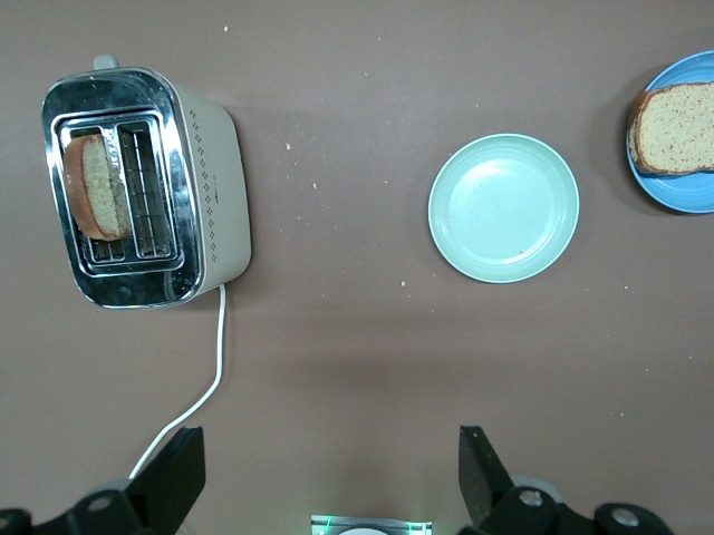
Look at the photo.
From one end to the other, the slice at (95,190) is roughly 10.0 cm.
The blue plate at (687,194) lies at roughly 56.5 cm from the camera.
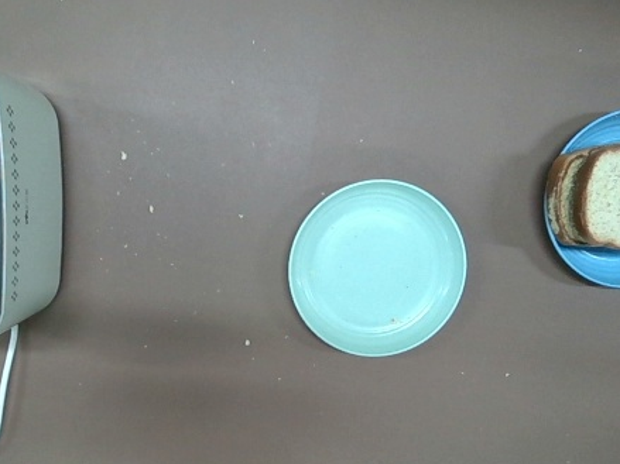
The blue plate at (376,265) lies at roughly 61.7 cm from the camera.
